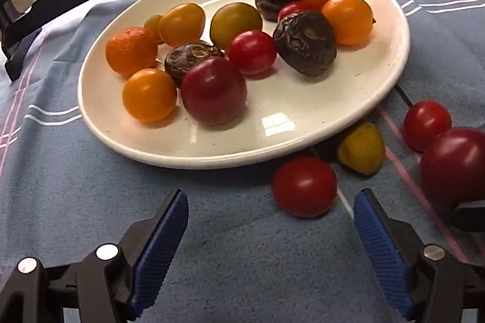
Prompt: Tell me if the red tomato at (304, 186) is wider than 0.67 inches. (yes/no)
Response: Yes.

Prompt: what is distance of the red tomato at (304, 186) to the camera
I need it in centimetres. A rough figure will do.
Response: That's 13 centimetres.

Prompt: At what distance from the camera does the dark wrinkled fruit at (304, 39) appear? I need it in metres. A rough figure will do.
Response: The dark wrinkled fruit at (304, 39) sits about 0.18 metres away.

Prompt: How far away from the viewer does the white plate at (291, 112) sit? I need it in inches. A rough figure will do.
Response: 7 inches from the camera.

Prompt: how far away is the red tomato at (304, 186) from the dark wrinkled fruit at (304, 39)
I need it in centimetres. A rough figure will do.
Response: 9 centimetres

